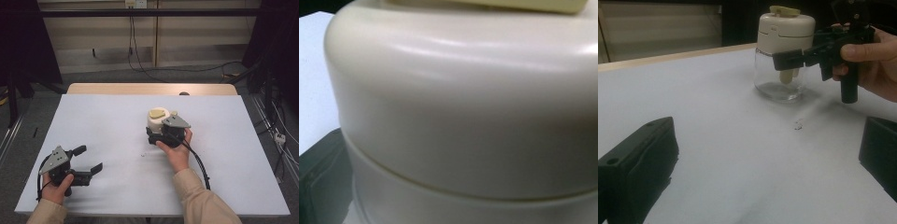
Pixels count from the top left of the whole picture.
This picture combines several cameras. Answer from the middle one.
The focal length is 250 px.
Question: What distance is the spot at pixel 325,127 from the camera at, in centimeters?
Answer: Measured from the camera, the spot at pixel 325,127 is 20.3 cm away.

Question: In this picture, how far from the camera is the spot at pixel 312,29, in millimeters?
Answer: Relative to the camera, the spot at pixel 312,29 sits at a depth of 381 mm.

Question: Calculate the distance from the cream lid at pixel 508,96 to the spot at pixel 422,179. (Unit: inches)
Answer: In the real scene, the cream lid at pixel 508,96 and the spot at pixel 422,179 are separated by 1.2 in, point to point.

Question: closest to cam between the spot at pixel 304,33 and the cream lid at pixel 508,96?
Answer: In the comparison between the spot at pixel 304,33 and the cream lid at pixel 508,96, the closer to the camera is the cream lid at pixel 508,96.

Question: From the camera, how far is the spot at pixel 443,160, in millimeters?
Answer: Relative to the camera, the spot at pixel 443,160 sits at a depth of 56 mm.

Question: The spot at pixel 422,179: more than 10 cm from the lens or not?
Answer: No

